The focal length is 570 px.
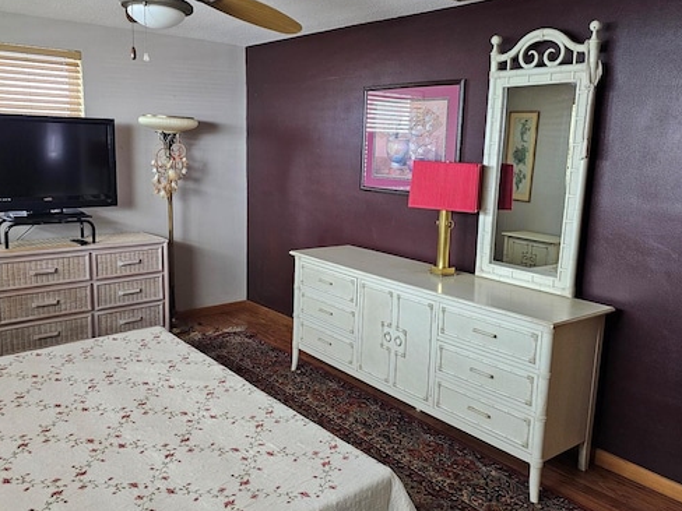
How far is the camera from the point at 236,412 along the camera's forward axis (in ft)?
6.24

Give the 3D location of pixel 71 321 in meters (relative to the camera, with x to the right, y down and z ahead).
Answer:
(-1.80, 0.44, 3.84)

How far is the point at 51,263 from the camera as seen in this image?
12.1ft

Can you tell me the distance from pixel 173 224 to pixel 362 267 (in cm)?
209

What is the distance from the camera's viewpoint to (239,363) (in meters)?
3.92

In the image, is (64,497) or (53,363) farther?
(53,363)

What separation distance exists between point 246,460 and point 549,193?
1.97m

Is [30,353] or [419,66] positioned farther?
[419,66]

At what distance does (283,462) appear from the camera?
162cm

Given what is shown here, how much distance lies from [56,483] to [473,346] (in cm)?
178

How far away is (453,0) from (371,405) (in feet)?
7.63

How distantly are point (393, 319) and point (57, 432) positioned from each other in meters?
1.73

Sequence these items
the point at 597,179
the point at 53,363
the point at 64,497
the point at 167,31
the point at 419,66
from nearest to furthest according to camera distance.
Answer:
the point at 64,497 → the point at 53,363 → the point at 597,179 → the point at 419,66 → the point at 167,31

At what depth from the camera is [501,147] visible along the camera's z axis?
2986mm

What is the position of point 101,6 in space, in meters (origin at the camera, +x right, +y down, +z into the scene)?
(-1.47, -1.53, 3.48)

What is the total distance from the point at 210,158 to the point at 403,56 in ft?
6.55

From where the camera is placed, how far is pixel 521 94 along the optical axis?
2882 mm

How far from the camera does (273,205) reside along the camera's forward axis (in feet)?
15.8

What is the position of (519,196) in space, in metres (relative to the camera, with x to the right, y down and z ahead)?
(0.92, -0.31, 2.94)

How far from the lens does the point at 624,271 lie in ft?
8.58

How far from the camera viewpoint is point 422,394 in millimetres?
2910

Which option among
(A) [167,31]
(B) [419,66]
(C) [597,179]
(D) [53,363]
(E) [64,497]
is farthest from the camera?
(A) [167,31]

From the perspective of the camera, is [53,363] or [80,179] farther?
[80,179]
